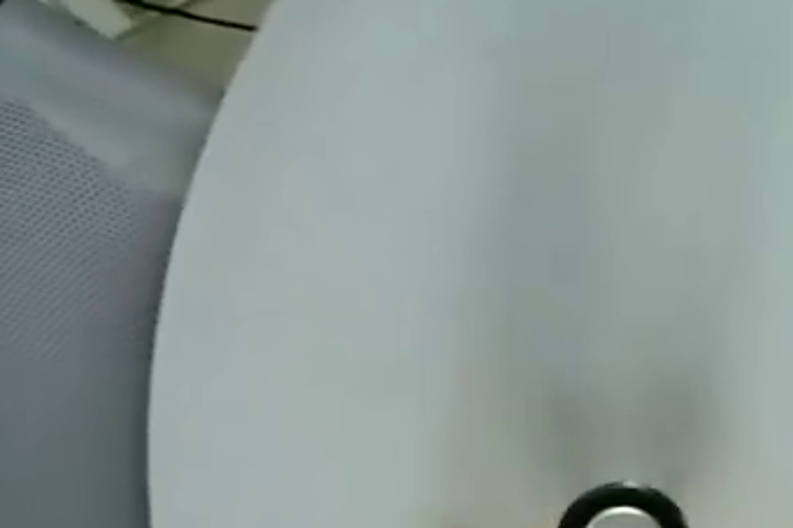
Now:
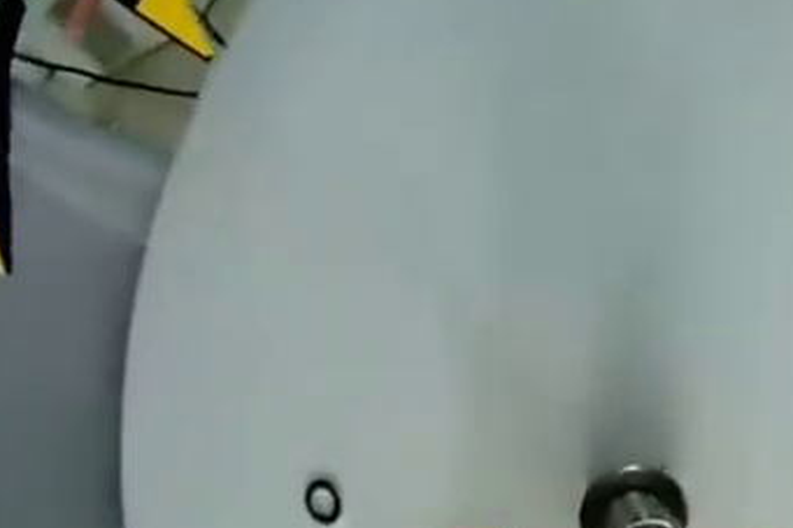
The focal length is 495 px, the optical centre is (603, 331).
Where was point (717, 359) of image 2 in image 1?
out of view
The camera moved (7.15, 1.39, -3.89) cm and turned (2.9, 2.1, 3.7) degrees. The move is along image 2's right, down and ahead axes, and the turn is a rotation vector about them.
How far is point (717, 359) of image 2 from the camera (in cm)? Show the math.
Match in image 1: out of view, so can't triangulate
Estimated depth: about 18.0 cm
